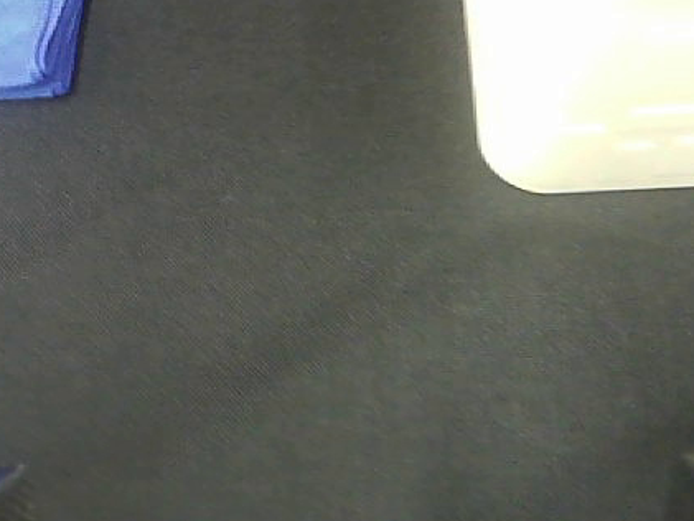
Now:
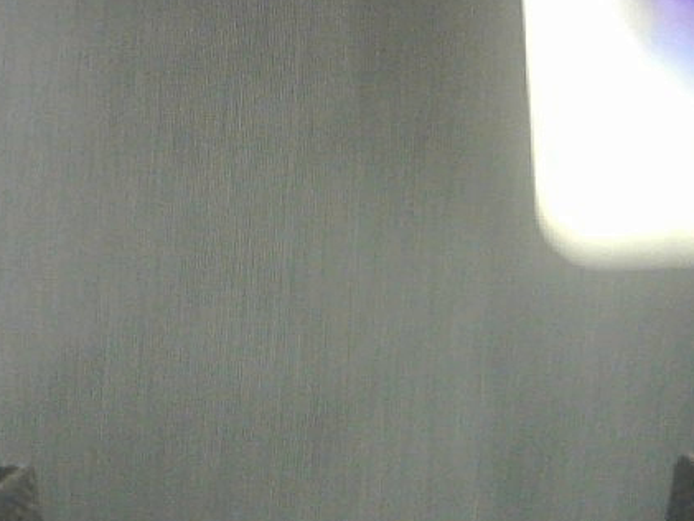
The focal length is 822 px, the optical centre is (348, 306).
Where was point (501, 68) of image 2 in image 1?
[444, 49]
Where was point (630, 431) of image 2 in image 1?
[572, 374]
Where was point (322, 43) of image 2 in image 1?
[274, 26]
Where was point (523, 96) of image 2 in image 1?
[464, 73]
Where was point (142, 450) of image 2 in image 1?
[71, 400]
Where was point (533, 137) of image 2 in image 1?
[474, 109]
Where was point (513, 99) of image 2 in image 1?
[455, 76]
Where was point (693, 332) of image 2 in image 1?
[630, 281]
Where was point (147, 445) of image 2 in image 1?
[76, 395]
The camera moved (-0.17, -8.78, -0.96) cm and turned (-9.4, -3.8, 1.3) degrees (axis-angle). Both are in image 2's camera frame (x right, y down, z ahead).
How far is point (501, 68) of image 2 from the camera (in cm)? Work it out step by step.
Same point in image 1: (444, 49)
Lens distortion: small
With the camera's turn undone = (444, 49) rotated by (9.4, 3.8, -1.3) degrees = (501, -115)
Shift in y = -115 − 68 = -183 px
Pixels from centre = -115 − 306 = -421 px
Depth = (focal length × move down − pixels from centre × move ahead) / shift = (822 × (-8.78) − (-421) × (-0.96)) / (-183) = (-7217.16 − 404.16) / (-183) = -7621.32 / (-183) = 41.6 cm
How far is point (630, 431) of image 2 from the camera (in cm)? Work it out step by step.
Same point in image 1: (572, 374)
Lens distortion: small
With the camera's turn undone = (572, 374) rotated by (9.4, 3.8, -1.3) degrees = (632, 233)
Shift in y = 233 − 431 = -198 px
Pixels from centre = 233 − 306 = -73 px
Depth = (focal length × move down − pixels from centre × move ahead) / shift = (822 × (-8.78) − (-73) × (-0.96)) / (-198) = (-7217.16 − 70.08) / (-198) = -7287.24 / (-198) = 36.8 cm
